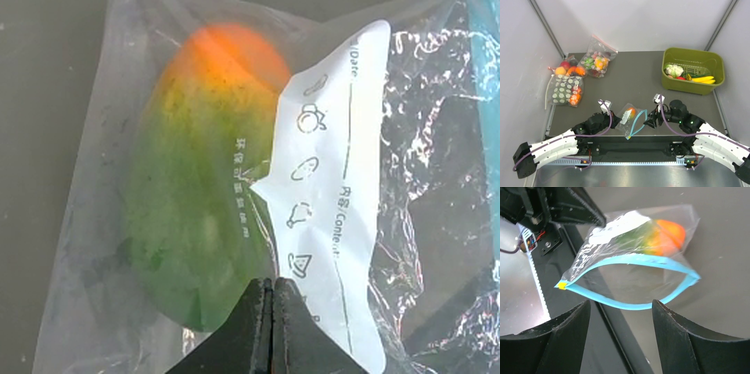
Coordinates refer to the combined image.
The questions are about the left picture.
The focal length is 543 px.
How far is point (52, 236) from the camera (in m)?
0.210
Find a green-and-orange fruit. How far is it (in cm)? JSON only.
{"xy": [200, 195], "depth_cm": 18.5}
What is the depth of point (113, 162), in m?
0.226
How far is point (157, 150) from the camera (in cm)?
20.3
